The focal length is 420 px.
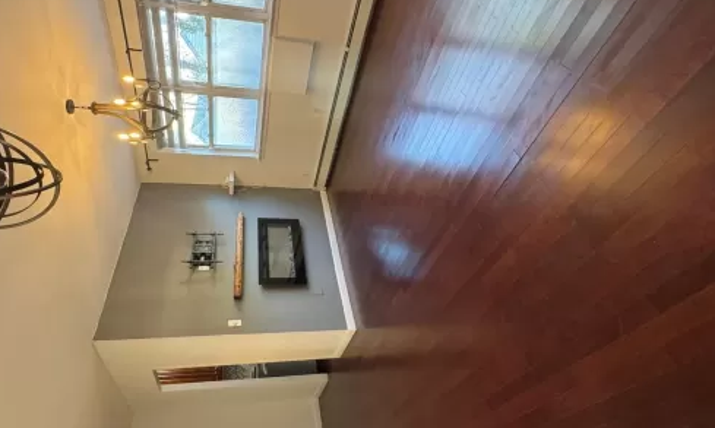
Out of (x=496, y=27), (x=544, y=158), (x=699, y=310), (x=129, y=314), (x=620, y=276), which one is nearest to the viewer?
(x=699, y=310)

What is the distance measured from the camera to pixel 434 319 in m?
2.54

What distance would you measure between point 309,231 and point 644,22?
3960mm

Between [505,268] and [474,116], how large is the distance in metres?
0.83

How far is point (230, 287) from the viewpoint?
13.1ft

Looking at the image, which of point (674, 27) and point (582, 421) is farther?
point (582, 421)

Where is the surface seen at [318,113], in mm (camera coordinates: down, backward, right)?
(-1111, -4601, -436)

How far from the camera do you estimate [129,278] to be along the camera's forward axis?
12.3 feet

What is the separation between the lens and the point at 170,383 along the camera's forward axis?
172 inches

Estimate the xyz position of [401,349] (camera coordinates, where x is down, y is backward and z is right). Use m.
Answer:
(0.97, -2.96, 0.31)

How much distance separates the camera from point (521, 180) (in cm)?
185

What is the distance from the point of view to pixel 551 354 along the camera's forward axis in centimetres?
164

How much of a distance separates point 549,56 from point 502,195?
2.04ft

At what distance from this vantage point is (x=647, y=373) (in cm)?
128

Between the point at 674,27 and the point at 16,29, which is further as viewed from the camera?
the point at 16,29

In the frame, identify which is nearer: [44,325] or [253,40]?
[44,325]

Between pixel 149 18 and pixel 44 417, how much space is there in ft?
10.2

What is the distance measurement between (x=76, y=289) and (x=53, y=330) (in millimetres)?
445

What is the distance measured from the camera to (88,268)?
3.03 meters

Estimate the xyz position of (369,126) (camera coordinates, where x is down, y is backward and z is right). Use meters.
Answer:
(-0.83, -3.94, 0.11)

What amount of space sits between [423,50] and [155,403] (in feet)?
14.6

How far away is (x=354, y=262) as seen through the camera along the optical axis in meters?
4.13

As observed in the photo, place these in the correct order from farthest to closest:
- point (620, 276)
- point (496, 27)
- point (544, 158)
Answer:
point (496, 27) → point (544, 158) → point (620, 276)
